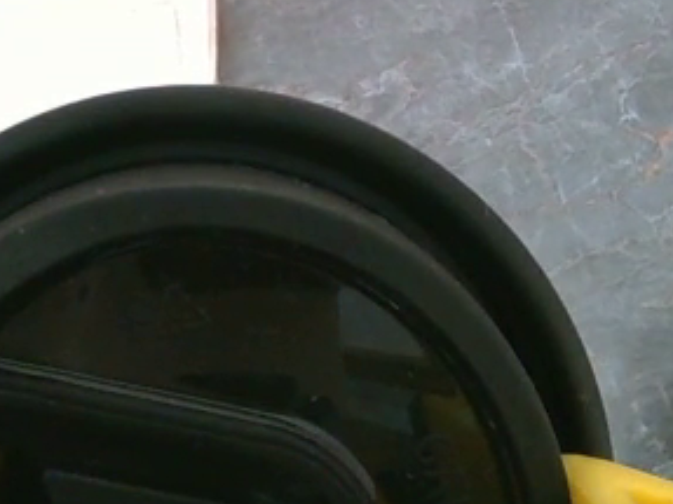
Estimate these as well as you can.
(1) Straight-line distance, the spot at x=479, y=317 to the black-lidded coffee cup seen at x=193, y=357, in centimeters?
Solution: 2.6 centimeters
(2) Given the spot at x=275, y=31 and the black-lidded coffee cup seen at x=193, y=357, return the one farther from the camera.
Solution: The spot at x=275, y=31
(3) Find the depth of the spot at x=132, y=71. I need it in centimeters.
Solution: 46.2 centimeters
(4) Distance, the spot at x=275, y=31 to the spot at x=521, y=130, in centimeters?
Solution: 14.1 centimeters
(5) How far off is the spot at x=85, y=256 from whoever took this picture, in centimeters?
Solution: 7.8 centimeters
